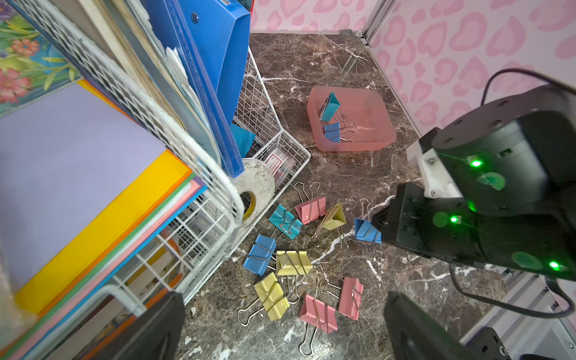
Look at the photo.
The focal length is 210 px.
**Question:** Point (x=319, y=124) nearer to the lens than point (x=118, y=120)?
**Answer:** No.

**Question:** Point (x=121, y=103) is how far from point (x=144, y=20), in inches?
**Answer:** 2.0

**Question:** please estimate depth for point (x=526, y=297)
(Unit: inches)
**Answer:** 17.9

**Question:** What's the range from the camera to point (x=144, y=20), in inches?
**Answer:** 5.3

**Question:** Checking: how far is point (x=121, y=103) from my camera right now, in inches?
**Answer:** 5.5

**Question:** Checking: how far is point (x=118, y=120) from point (x=319, y=124), in inches?
**Answer:** 13.8

**Question:** I'd like the distance from the camera to point (x=102, y=85). (Unit: inches)
**Answer:** 5.5

